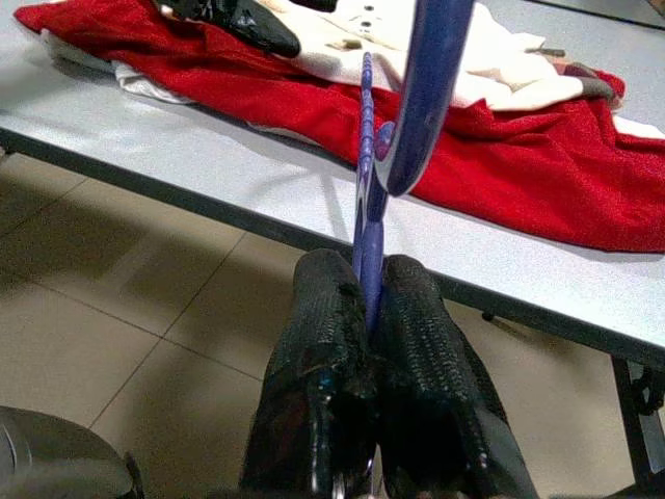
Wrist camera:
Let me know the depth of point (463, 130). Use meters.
Roughly 0.279 m
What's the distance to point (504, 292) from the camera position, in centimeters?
Roughly 21.8 cm
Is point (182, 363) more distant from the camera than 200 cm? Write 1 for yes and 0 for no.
0
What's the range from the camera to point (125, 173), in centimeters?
Roughly 24.7 cm
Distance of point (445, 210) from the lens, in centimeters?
Roughly 25.6 cm
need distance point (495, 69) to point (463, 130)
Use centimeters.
Roughly 12.4 cm
